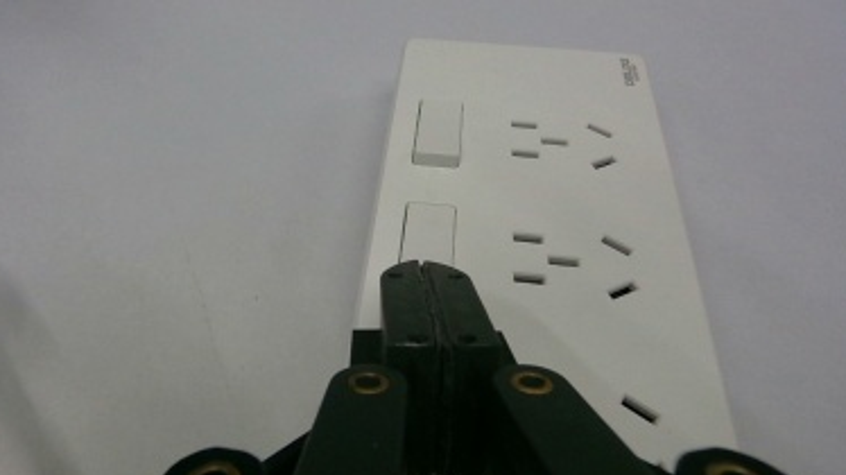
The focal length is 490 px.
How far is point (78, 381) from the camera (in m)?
0.137
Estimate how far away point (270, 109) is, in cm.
19.5
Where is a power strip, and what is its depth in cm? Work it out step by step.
Pixel: (528, 197)
Opposite edges: (372, 241), (693, 264)
Apparent size = √((693 - 372)² + (264 - 241)²) = 322 px
True size ≈ 8.3 cm
Distance from the camera = focal length · true size / apparent size = 490 · 8.3 / 322 = 12.6 cm
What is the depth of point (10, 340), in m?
0.143
